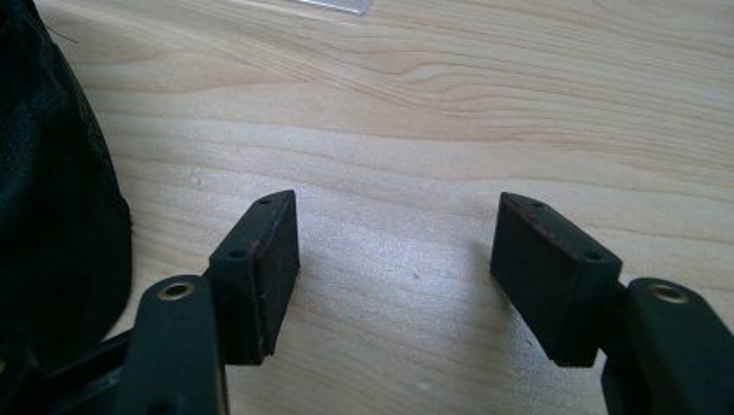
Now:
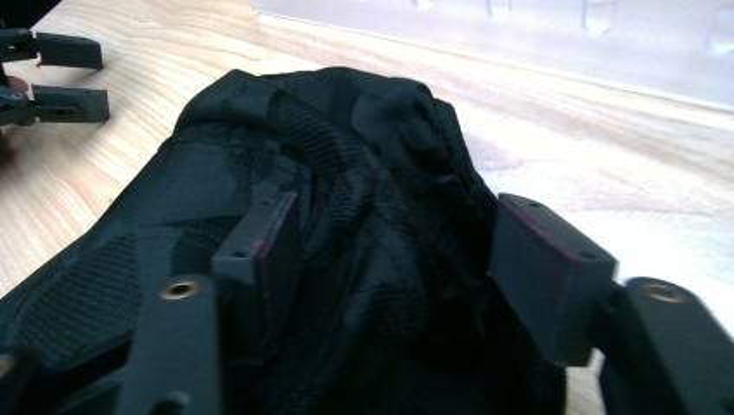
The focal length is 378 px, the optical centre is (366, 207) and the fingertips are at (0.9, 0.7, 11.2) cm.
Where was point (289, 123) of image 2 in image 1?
out of view
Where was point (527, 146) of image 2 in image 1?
[164, 40]
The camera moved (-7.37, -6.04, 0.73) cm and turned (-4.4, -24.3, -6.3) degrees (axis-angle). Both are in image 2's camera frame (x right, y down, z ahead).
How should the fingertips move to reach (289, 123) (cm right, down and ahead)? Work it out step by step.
In image 1: out of view, so can't triangulate
Estimated depth ~ 11.4 cm
Right of the camera = (x - centre x) * depth / focal length = (289 - 366) * 11.4 / 378 = -2.3 cm
Down from the camera = (y - centre y) * depth / focal length = (123 - 207) * 11.4 / 378 = -2.5 cm
Offset = (right, down, depth) - fingertips = (-2.3, -2.5, 11.4) - (0.9, 0.7, 11.2) = (-3.2, -3.2, 0.2) cm
Between the fingers? no
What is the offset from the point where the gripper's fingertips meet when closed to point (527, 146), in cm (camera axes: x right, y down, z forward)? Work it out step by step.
In image 1: (164, 40)
Lens distortion: small
Without the rotation = (164, 40) rotated by (4.4, 24.3, 6.3) degrees = (356, 13)
Disparity in x = 356 - 527 = -171 px
Pixels from centre = 356 - 366 = -10 px
Depth = (focal length * move right - pixels from centre * move ahead) / disparity = (378 * (-7.37) - (-10) * 0.73) / (-171) = (-2785.86 - (-7.3)) / (-171) = -2778.56 / (-171) = 16.2 cm
Right of the camera = (x - centre x) * depth / focal length = (527 - 366) * 16.2 / 378 = 6.9 cm
Down from the camera = (y - centre y) * depth / focal length = (146 - 207) * 16.2 / 378 = -2.6 cm
Offset = (right, down, depth) - fingertips = (6.9, -2.6, 16.2) - (0.9, 0.7, 11.2) = (6.0, -3.3, 5.0) cm
Between the fingers? no
